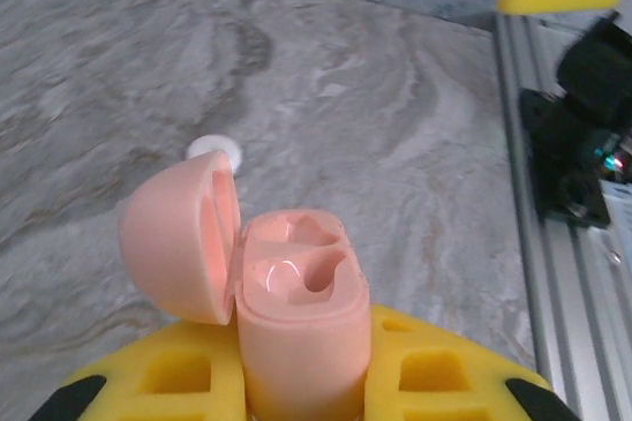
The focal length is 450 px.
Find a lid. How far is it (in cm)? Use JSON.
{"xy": [180, 225], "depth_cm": 6.5}
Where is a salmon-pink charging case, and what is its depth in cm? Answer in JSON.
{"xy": [290, 271], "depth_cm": 7.2}
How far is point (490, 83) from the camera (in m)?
0.58
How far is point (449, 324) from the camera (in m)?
0.35
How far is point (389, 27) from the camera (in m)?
0.64
